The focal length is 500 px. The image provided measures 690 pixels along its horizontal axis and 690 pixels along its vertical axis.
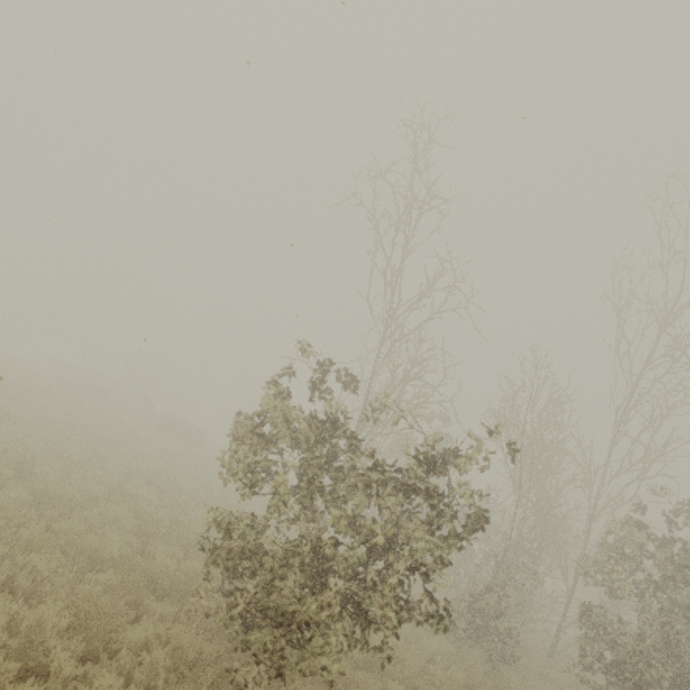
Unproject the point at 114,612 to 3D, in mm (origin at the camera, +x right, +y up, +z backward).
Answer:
(-3344, -3903, -6667)

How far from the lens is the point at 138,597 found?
7560 mm

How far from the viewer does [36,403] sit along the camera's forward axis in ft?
68.1

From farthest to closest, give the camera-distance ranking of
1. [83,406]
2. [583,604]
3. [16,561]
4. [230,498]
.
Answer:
[83,406], [230,498], [583,604], [16,561]

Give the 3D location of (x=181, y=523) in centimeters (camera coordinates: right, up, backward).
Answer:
(-413, -455, -1189)

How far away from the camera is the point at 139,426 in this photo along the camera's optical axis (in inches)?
1176

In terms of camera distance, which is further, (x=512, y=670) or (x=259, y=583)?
(x=512, y=670)

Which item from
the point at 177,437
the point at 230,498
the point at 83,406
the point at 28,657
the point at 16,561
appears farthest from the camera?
the point at 177,437

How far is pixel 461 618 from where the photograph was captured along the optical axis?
13589 millimetres

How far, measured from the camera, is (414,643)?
37.9 feet

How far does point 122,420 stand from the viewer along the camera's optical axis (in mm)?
28899

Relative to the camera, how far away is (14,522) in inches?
324

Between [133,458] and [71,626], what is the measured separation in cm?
1256

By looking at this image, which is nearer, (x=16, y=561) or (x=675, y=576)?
(x=16, y=561)

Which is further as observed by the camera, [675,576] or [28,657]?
[675,576]

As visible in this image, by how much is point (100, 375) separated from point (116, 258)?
98.0 feet

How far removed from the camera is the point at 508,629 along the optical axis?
1298cm

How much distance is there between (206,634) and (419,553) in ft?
13.3

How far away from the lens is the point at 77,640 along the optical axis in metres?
5.75

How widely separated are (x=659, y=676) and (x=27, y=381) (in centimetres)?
2869

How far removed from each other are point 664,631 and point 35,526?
488 inches
